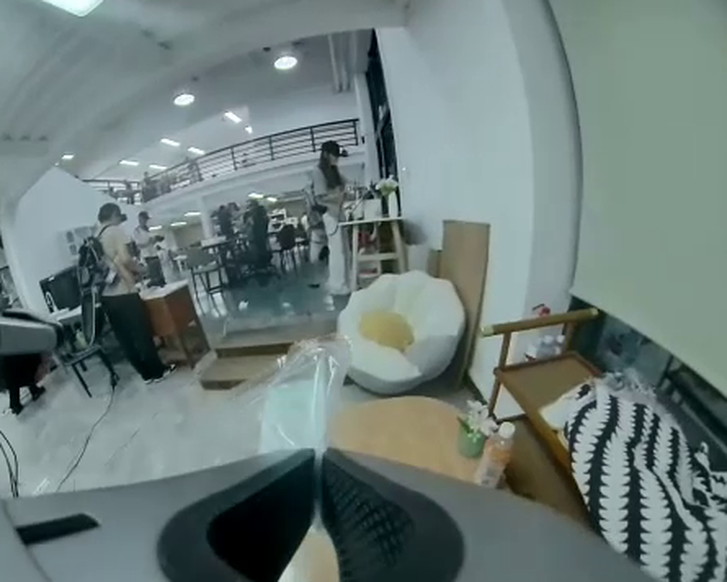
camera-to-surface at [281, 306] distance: 2.62 metres.
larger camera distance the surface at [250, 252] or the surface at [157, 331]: The surface at [250, 252].
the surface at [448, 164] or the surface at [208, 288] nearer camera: The surface at [448, 164].
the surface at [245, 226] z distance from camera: 3.52 metres.
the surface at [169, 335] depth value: 1.77 metres.
